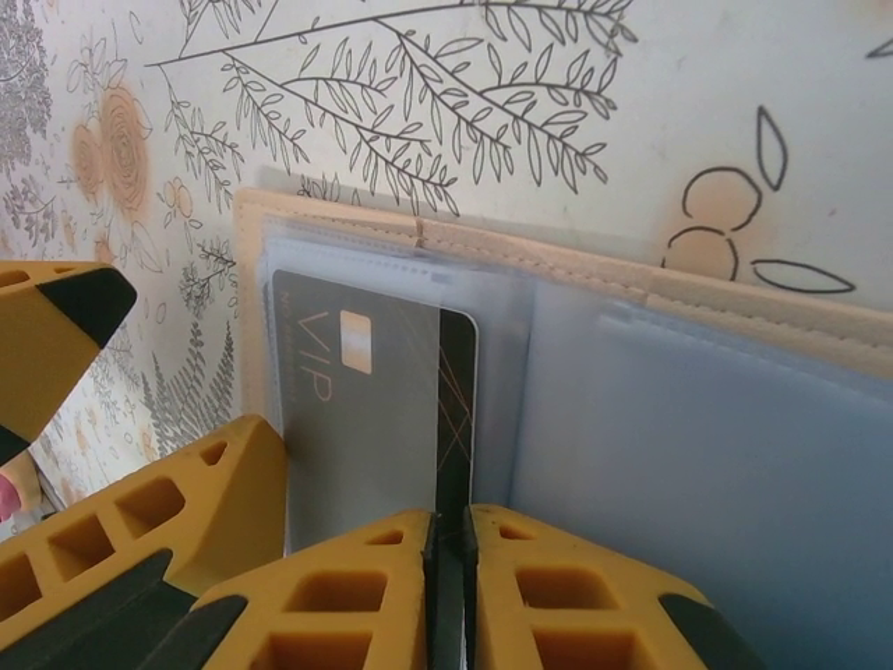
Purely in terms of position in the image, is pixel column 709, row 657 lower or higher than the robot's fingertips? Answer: lower
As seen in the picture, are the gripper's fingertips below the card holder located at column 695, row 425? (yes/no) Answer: yes
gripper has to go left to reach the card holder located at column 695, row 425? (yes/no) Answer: no
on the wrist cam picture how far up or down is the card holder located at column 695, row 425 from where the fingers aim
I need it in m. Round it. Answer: up by 0.03 m
